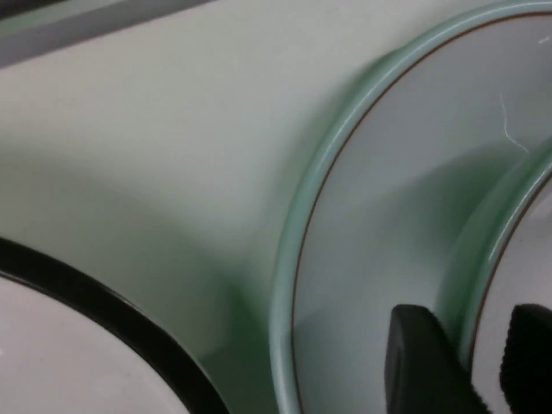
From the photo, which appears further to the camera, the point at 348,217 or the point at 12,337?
the point at 348,217

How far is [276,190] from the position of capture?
0.146 m

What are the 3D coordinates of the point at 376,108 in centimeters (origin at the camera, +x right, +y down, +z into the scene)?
(2.8, -2.7, 14.4)

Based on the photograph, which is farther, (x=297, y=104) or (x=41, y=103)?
(x=297, y=104)

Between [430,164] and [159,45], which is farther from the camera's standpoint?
[430,164]

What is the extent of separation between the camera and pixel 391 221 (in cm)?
15.3

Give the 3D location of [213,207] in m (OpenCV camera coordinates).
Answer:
(-0.017, 0.000, 0.141)

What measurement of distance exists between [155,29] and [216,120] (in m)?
0.028

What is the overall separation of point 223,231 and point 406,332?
0.059m

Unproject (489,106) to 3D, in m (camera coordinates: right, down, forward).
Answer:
(0.065, -0.031, 0.160)

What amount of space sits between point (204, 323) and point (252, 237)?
2.7 centimetres

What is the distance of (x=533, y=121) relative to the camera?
6.55 inches

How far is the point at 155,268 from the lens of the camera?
0.137 metres

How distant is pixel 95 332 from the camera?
113mm

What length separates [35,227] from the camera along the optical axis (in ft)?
0.417

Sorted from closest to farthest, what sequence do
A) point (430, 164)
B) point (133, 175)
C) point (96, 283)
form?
point (96, 283) < point (133, 175) < point (430, 164)

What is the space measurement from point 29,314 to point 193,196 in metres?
0.049

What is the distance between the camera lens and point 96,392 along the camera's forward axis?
0.122 metres

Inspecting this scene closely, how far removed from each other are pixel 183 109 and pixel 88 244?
4.2cm

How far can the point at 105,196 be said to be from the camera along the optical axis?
0.433 feet

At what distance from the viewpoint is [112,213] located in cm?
13.3

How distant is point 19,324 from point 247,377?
0.203ft

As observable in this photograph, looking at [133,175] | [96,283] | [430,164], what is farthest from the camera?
[430,164]
